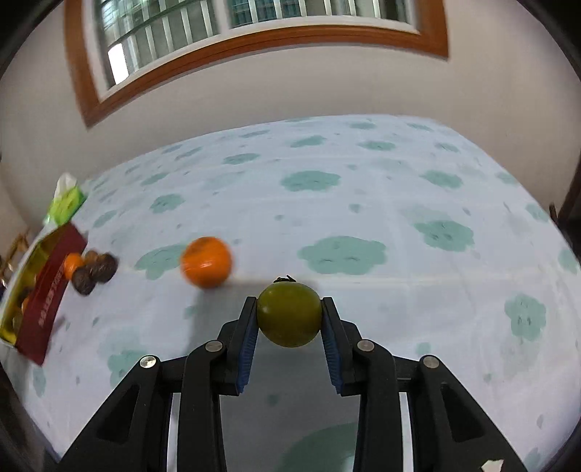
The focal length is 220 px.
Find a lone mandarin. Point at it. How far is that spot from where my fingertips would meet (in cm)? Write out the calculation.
Where the fingertips would meet: at (291, 308), depth ≈ 12.9 cm
Lone mandarin: at (206, 262), depth ≈ 15.6 cm
Forward = object depth − fingertip depth = 15.6 − 12.9 = 2.7 cm
Right of the fingertips ≈ -6.2 cm
Down from the fingertips ≈ -2.5 cm
Total distance = √(forward² + right² + down²) = √(2.7² + (-6.2)² + (-2.5)²) = 7.2 cm
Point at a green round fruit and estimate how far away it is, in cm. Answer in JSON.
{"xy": [289, 314], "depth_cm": 10.3}
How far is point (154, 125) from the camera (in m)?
0.67
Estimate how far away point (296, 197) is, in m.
0.24
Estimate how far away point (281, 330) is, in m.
0.10
